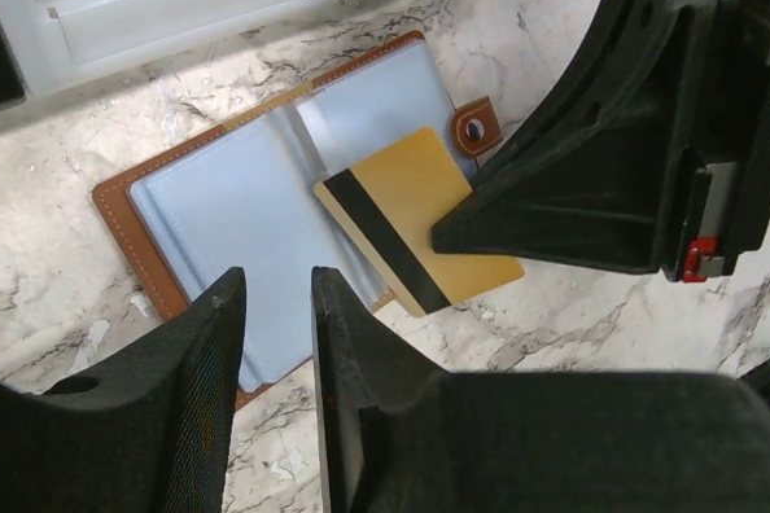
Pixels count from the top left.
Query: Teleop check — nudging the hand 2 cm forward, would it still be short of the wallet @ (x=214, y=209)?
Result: yep
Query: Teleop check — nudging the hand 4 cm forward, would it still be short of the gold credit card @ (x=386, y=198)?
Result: yep
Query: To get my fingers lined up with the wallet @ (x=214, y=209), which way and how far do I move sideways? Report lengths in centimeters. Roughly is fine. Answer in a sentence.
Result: Centering the tool tip on the wallet @ (x=214, y=209) calls for a sideways translation of 3 cm to the left.
